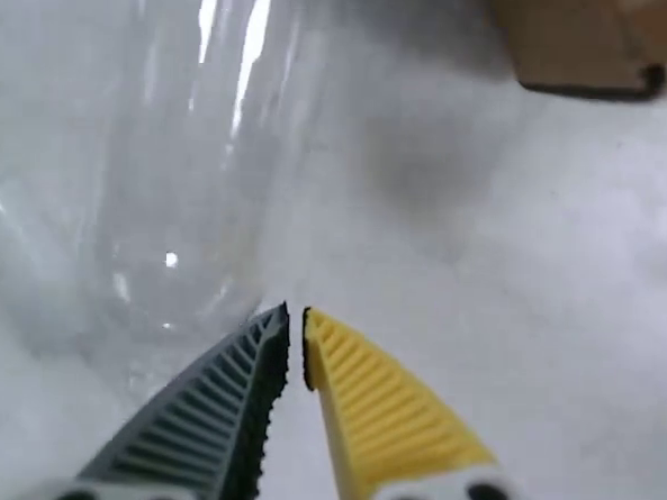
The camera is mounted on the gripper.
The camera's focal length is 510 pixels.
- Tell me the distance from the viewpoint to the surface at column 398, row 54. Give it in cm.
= 12.7
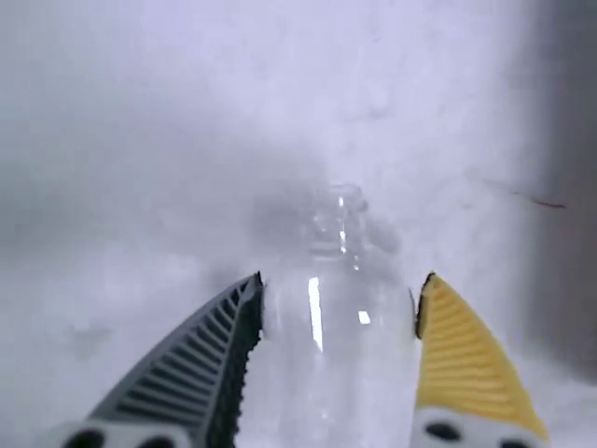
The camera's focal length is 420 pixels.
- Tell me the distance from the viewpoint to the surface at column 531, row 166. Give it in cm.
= 12.1
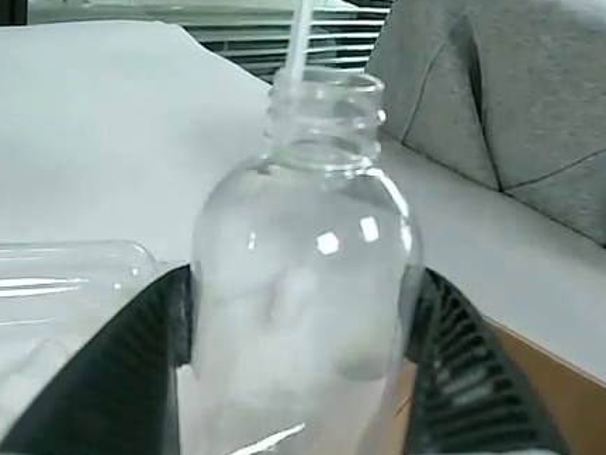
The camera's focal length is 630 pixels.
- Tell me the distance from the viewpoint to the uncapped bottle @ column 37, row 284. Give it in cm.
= 31.9
